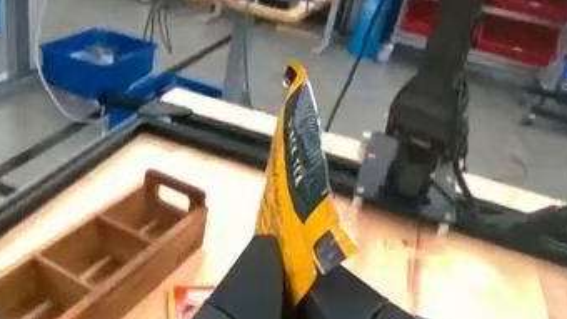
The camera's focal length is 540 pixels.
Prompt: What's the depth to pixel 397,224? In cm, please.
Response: Looks like 67.7 cm.

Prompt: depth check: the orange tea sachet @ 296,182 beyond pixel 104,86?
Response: No.

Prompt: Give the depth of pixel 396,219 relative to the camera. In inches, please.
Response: Roughly 26.9 in from the viewpoint.

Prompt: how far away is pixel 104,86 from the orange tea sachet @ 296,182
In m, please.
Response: Straight line: 2.861 m.

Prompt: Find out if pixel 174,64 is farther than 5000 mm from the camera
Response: No.

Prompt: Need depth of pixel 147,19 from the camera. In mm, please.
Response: About 3905 mm.

